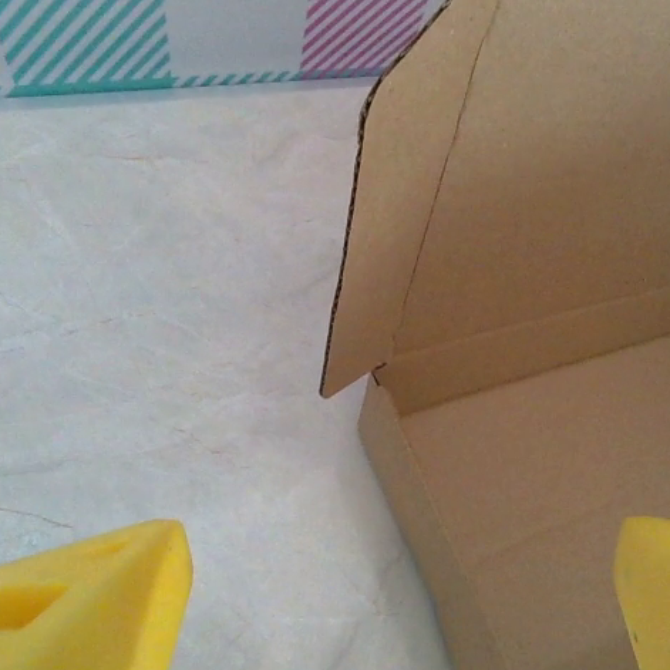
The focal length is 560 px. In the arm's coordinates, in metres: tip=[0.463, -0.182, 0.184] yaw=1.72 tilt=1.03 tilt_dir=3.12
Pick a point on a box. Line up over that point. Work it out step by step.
Box: pixel (591, 175)
Where the gripper would land: (291, 626)
Gap right in the picture ≈ 0.076 m
Gap up in the picture ≈ 0.132 m
Picture right, in the arm's axes = (cos(yaw), sin(yaw)) = (cos(1.72), sin(1.72)) = (-0.149, 0.989)
Picture up, in the arm's axes = (-sin(yaw), cos(yaw)) = (-0.989, -0.149)
Move = gap right × picture right + gap up × picture up = 0.076 × (-0.149, 0.989) + 0.132 × (-0.989, -0.149) = (-0.142, 0.055) m
Target = tip + move = (0.463, -0.182) + (-0.142, 0.055) = (0.321, -0.127) m
Distance to move = √((-0.142)² + 0.055²) = 0.152 m
Lined up to begin with (within 0.02 m)? 0.152 ≥ 0.02, so no
